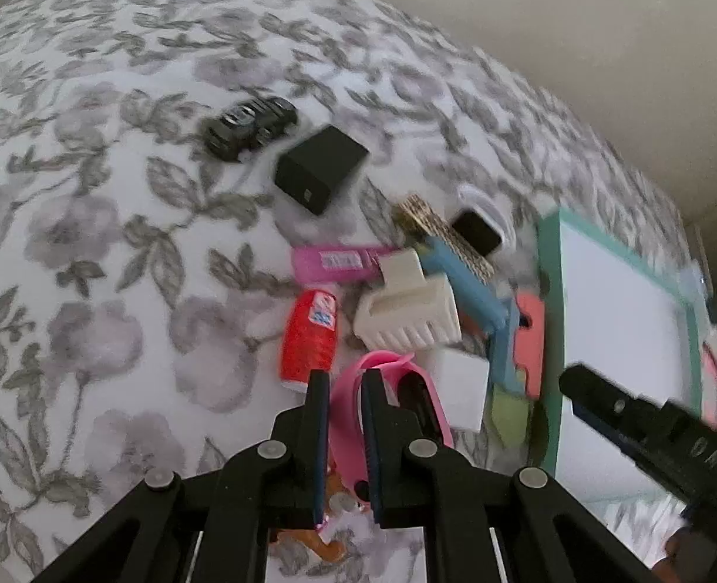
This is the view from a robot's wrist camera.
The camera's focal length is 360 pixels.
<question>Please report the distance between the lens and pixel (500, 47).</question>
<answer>Close to 416 mm.</answer>
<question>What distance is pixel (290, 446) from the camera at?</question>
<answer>Close to 79 mm.</answer>
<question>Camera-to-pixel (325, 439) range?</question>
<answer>It's about 83 mm away.</answer>
